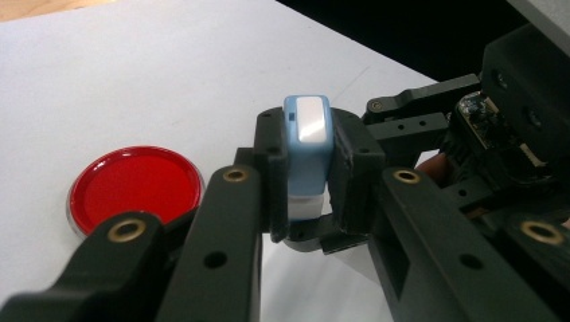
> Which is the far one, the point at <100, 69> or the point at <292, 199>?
the point at <100, 69>
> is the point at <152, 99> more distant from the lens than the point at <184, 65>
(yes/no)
no
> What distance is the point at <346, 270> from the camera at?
7.7 inches
